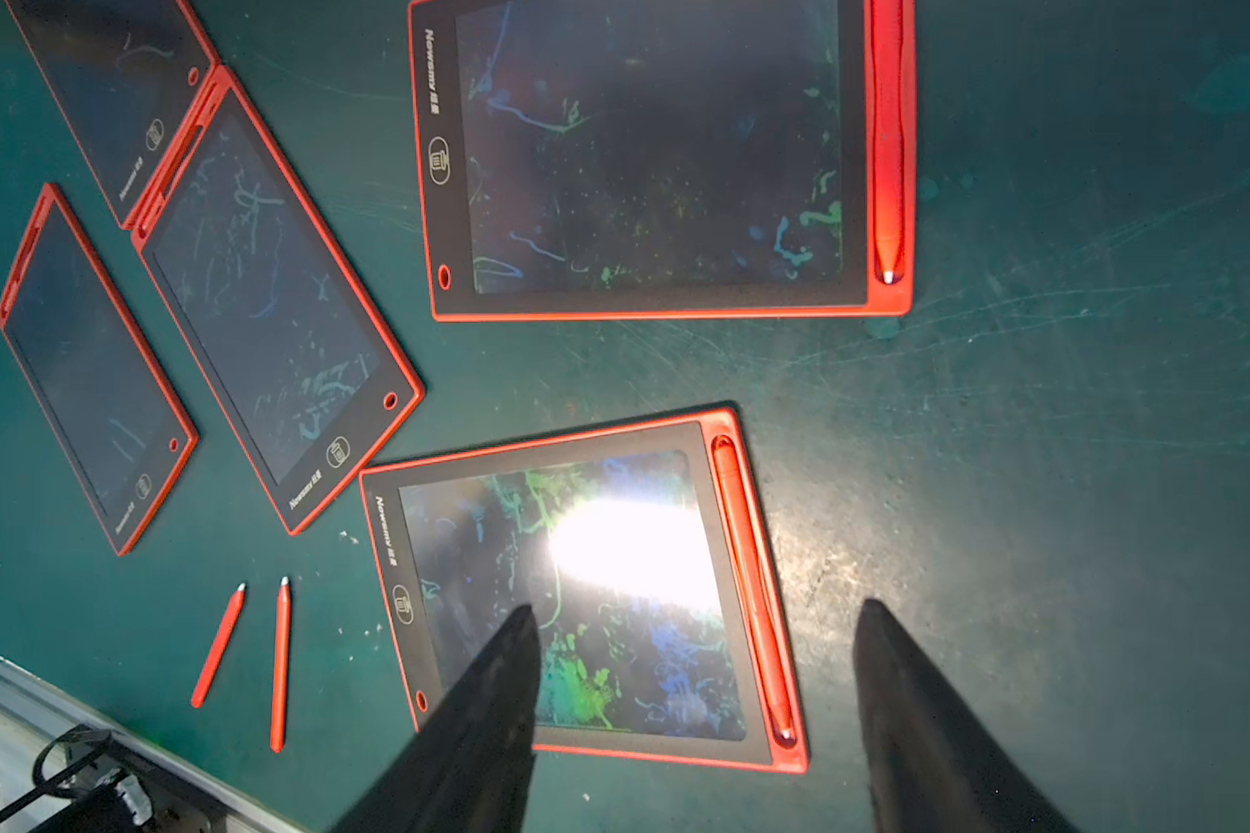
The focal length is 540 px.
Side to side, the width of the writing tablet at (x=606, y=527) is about 14.7 cm.
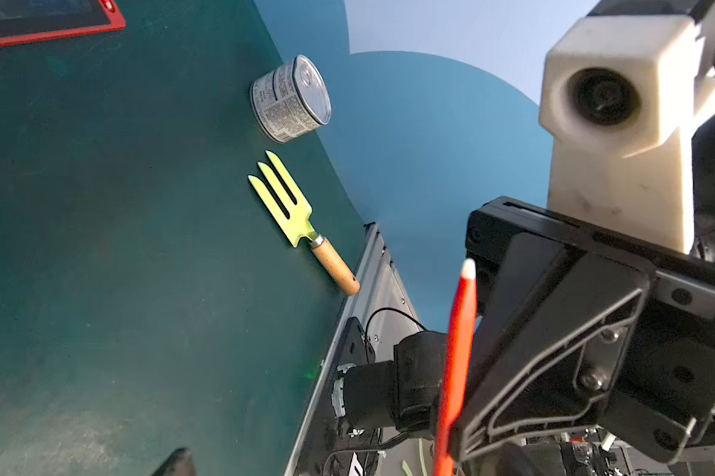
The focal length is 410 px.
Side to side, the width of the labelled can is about 8.5 cm.
